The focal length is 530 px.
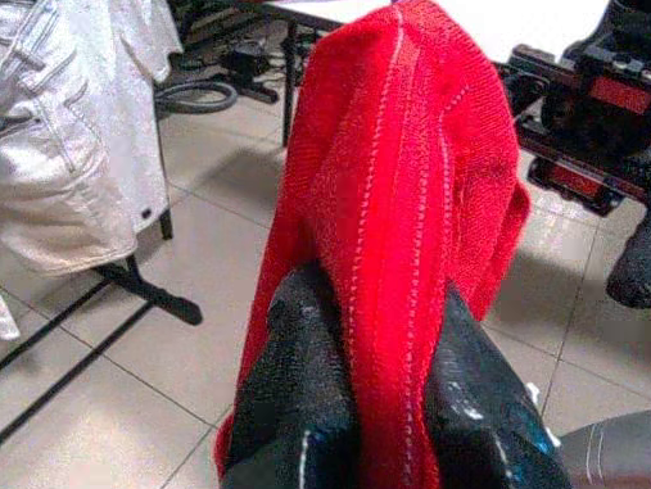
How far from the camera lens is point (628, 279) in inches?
6.05

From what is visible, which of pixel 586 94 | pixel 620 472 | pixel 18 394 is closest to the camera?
pixel 586 94

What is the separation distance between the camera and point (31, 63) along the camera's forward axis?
69.6cm

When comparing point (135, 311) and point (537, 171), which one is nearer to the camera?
point (537, 171)

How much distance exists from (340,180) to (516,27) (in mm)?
817

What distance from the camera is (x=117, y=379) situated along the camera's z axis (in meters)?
1.056

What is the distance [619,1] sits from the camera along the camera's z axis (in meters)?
0.179

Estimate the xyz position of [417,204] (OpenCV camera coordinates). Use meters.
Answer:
(0.011, -0.005, 0.065)

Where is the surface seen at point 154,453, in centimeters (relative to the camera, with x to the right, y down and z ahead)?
(-31.3, 38.4, 95.2)

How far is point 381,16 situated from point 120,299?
1.226 metres

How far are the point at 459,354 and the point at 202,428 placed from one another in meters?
1.018

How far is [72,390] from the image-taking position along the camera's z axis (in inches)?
40.73

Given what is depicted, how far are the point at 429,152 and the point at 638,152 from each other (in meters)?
0.149

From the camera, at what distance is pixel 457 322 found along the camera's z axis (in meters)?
0.069

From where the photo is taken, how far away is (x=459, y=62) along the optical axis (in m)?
0.081

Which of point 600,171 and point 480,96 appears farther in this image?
point 600,171

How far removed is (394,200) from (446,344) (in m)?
0.019

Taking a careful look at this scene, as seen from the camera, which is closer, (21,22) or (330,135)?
(330,135)

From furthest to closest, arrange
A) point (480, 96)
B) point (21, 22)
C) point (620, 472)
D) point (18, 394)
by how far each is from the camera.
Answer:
point (18, 394)
point (21, 22)
point (620, 472)
point (480, 96)

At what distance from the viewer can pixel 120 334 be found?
44.48 inches

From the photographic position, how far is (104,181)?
848 millimetres

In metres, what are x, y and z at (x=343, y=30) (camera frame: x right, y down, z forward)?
(0.003, -0.034, 0.083)

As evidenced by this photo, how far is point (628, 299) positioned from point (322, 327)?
4.99 inches
